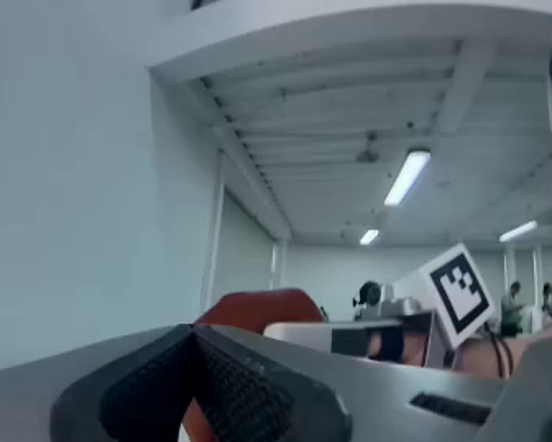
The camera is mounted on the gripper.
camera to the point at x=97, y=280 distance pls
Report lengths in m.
0.88
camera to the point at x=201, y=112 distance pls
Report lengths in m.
1.78
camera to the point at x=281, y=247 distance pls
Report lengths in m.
5.93
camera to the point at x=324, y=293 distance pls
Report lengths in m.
5.90
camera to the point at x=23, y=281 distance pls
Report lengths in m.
0.54
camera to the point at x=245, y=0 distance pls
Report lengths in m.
1.16
